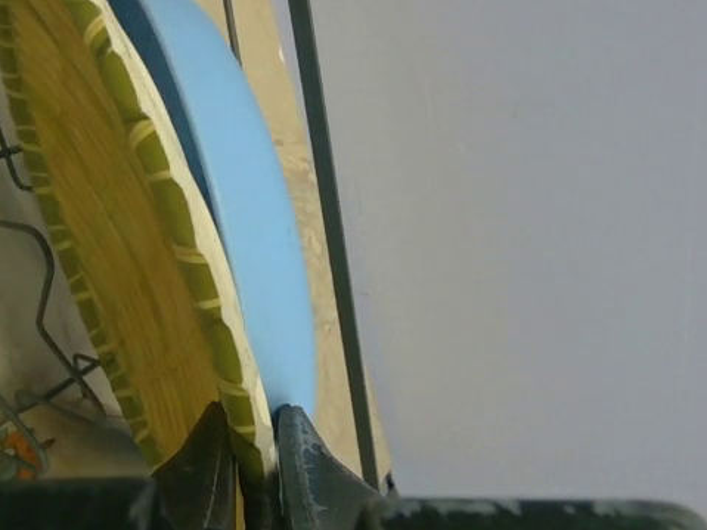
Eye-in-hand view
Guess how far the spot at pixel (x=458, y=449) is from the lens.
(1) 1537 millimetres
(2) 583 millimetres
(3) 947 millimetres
(2) 583 millimetres
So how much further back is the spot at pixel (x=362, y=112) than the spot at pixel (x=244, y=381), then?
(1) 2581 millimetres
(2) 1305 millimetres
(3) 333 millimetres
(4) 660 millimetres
(3) 333 millimetres
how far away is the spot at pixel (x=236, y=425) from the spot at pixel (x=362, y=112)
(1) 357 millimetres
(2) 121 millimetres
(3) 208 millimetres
(1) 357 millimetres
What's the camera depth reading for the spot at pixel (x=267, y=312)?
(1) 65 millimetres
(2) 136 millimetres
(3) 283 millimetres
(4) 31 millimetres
(2) 136 millimetres
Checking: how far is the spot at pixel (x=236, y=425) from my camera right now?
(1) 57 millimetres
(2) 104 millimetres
(2) 104 millimetres
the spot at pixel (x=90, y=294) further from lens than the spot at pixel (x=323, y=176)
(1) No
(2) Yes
(1) No
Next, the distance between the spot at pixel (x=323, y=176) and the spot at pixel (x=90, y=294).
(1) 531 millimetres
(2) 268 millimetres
(2) 268 millimetres
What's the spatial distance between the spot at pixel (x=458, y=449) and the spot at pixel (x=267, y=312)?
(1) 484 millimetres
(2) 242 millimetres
(1) 484 millimetres
